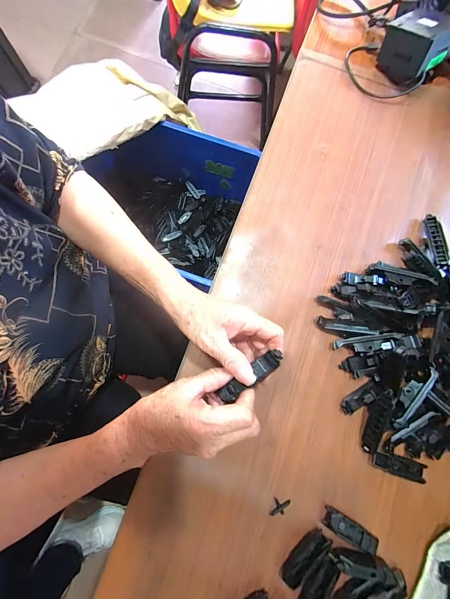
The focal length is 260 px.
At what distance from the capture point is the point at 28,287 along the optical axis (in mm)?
253

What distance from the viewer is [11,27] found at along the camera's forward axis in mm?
1015

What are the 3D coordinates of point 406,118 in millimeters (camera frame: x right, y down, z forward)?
(287, -290, 423)

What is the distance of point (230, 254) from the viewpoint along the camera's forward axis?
0.362 m

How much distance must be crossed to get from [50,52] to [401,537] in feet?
5.986

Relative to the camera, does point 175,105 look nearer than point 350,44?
No

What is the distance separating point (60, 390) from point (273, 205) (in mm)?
382

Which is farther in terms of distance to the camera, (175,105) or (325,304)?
(175,105)

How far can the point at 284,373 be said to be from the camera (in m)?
0.342

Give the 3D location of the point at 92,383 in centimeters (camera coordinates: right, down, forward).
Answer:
(-19.8, 12.5, 36.7)

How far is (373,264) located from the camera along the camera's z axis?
14.48 inches

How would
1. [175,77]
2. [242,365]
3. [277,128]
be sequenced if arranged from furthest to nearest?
1. [175,77]
2. [277,128]
3. [242,365]

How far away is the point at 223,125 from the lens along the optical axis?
3.648 ft

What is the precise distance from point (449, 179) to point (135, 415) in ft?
1.796

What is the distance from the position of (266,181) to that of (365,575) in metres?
0.495

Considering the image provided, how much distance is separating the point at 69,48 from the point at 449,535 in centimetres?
183.3

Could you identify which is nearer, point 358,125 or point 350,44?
point 358,125

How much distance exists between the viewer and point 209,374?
0.856ft

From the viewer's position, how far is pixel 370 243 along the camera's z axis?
1.272ft

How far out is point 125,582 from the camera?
11.30 inches

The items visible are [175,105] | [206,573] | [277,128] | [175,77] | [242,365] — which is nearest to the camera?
[242,365]

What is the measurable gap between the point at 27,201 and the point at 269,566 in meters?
0.476

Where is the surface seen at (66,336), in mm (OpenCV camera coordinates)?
(-197, 45, 303)
